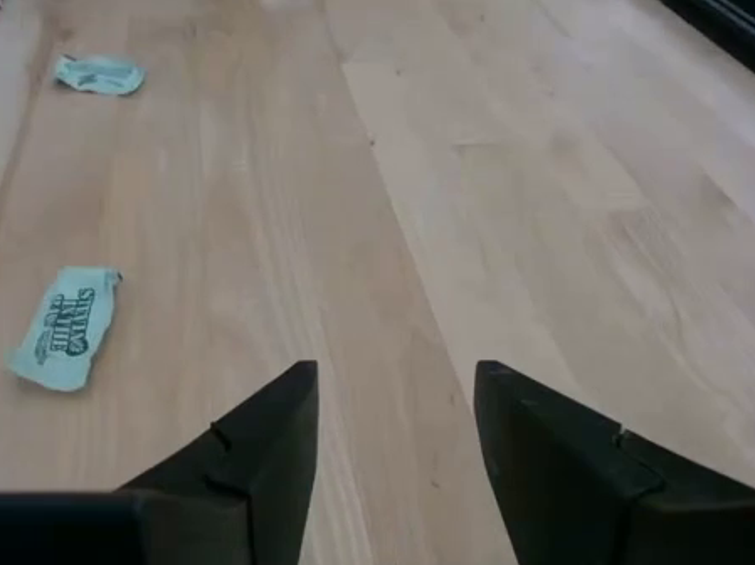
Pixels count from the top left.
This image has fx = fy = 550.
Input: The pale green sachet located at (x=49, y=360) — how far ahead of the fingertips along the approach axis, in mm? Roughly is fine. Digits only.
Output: 85
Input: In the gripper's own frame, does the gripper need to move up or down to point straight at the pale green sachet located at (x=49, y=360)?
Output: down
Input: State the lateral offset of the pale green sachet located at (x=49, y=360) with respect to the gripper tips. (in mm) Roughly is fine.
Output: 121 to the left
